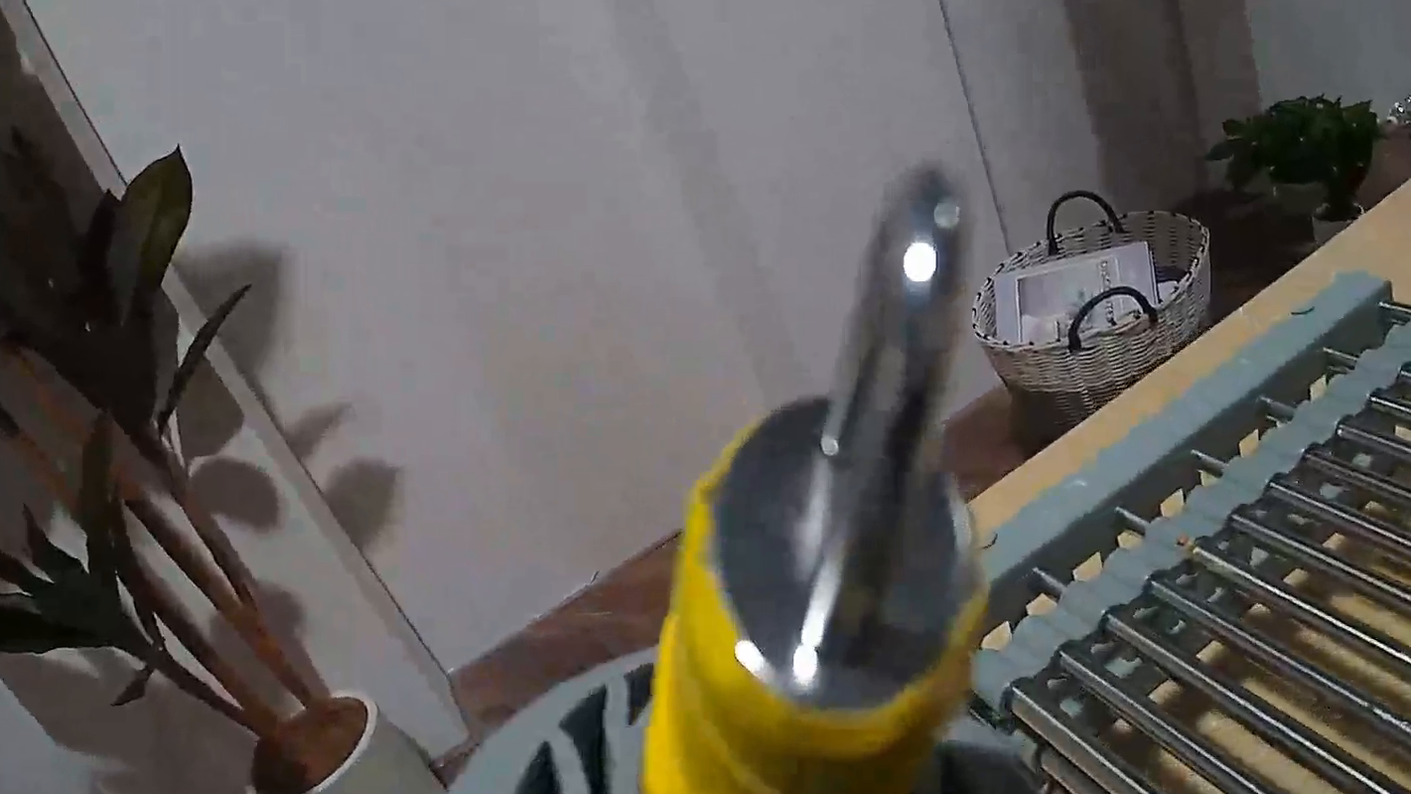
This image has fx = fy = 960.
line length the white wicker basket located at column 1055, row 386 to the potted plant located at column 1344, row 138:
94.2 centimetres.
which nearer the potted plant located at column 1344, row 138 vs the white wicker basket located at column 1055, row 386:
The white wicker basket.
